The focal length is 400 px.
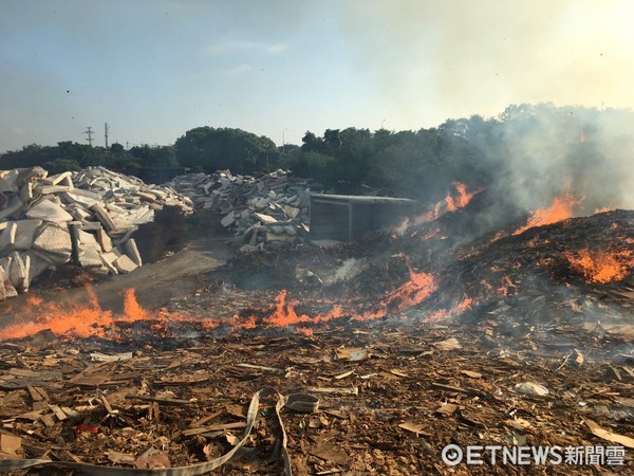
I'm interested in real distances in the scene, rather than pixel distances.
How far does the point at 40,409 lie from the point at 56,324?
22.7ft

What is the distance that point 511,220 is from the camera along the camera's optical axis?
15.0 meters

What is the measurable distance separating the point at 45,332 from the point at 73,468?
7231mm

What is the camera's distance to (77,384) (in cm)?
586

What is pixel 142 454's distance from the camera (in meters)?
3.97

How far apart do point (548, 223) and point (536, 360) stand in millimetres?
8039

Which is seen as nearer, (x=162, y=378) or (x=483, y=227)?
(x=162, y=378)

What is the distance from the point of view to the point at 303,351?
7531mm

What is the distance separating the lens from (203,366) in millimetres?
6871

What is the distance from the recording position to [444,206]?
712 inches

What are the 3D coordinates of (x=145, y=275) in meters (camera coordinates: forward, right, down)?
(16.66, -7.20, 1.57)

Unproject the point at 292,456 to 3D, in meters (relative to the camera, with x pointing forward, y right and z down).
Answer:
(4.02, -0.25, 2.21)

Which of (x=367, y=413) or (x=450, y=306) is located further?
(x=450, y=306)

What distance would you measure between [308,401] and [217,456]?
1.35m

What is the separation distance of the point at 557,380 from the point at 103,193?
1058 inches

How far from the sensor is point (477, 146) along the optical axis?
21.6 m

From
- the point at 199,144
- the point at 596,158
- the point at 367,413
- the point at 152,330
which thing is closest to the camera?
the point at 367,413

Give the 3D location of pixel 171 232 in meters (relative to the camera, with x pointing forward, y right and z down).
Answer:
(22.75, -8.33, -0.33)

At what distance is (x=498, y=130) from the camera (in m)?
20.7

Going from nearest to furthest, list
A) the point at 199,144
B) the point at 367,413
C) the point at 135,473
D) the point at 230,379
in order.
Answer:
1. the point at 135,473
2. the point at 367,413
3. the point at 230,379
4. the point at 199,144

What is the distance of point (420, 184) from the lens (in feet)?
73.0

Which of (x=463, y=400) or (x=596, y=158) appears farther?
(x=596, y=158)

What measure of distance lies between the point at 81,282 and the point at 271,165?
40271mm
